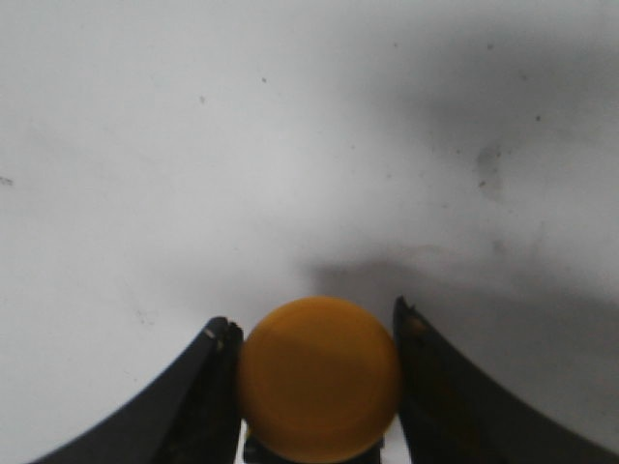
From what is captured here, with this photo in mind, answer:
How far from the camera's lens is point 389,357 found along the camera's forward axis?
0.095 meters

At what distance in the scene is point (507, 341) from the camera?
15.2 cm

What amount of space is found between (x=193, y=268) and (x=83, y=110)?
0.067 metres

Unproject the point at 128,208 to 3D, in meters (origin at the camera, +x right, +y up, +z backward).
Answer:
(-0.065, 0.005, -0.174)

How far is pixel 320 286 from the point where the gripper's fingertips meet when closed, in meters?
0.047

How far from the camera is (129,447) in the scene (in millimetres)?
66

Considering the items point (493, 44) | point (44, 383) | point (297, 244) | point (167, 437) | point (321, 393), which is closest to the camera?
point (167, 437)

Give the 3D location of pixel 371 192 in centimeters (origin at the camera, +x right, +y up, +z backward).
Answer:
(2.1, 0.9, -15.0)

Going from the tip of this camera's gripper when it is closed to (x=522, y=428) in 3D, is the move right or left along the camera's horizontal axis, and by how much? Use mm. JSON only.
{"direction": "right", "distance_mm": 28}

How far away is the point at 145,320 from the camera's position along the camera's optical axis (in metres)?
0.185

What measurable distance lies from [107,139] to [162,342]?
0.260 feet

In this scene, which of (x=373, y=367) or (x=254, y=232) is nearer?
(x=373, y=367)

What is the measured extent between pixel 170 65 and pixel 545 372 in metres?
0.154

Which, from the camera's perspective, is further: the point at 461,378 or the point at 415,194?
the point at 415,194

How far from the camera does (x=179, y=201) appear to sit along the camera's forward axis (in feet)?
0.551

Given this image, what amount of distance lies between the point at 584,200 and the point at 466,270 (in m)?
0.038

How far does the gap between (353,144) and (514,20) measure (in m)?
0.054

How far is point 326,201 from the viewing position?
0.154 m

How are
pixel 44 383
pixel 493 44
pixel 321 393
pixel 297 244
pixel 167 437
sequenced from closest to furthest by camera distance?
pixel 167 437
pixel 321 393
pixel 493 44
pixel 297 244
pixel 44 383

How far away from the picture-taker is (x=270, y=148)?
154 millimetres

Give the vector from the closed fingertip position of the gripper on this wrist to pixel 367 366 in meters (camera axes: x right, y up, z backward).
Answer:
(0.009, 0.003, 0.023)

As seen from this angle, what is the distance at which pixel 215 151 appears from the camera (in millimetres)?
159

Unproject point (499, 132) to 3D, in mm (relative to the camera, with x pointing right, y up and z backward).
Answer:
(55, 25, -136)

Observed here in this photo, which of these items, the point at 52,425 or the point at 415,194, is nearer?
the point at 415,194

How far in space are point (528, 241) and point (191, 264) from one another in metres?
0.112

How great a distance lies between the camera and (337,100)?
14.4 centimetres

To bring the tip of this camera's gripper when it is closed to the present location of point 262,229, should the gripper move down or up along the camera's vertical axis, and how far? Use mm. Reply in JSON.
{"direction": "up", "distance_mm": 29}
